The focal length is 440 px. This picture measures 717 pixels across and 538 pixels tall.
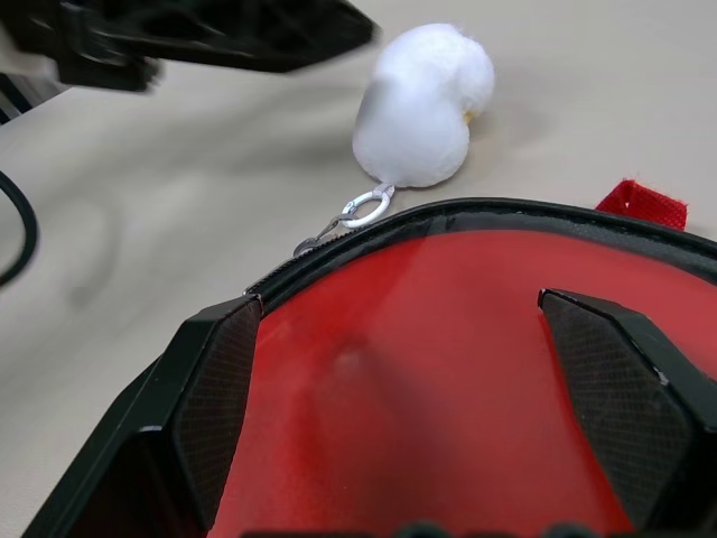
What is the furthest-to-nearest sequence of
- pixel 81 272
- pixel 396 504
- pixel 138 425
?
pixel 81 272
pixel 396 504
pixel 138 425

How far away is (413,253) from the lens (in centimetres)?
13.3

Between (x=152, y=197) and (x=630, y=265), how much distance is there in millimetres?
201

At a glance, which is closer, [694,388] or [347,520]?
[694,388]

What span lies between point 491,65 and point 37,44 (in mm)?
160

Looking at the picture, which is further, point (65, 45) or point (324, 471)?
point (65, 45)

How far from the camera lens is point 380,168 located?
7.24 inches

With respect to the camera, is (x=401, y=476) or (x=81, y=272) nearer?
(x=401, y=476)

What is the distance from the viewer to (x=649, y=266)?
0.116 metres

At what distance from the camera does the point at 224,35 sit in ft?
0.399

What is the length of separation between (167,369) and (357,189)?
12.4cm

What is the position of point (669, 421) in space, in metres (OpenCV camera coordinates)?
(0.044, 0.021, 0.061)

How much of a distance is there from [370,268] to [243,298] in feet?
0.149

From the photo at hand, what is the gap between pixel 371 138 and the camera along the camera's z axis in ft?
0.587

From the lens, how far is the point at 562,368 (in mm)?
93

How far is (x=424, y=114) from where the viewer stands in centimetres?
16.8

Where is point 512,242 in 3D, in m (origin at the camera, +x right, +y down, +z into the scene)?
(0.045, -0.008, 0.127)

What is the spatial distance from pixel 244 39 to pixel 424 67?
0.239 feet

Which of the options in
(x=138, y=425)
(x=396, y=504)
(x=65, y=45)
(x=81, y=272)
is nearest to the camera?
(x=138, y=425)

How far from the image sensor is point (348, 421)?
0.099 meters

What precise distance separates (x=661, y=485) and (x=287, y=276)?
3.90 inches

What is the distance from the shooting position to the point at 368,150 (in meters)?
0.183

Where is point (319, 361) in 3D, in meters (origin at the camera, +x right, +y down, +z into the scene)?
(-0.009, 0.023, 0.110)
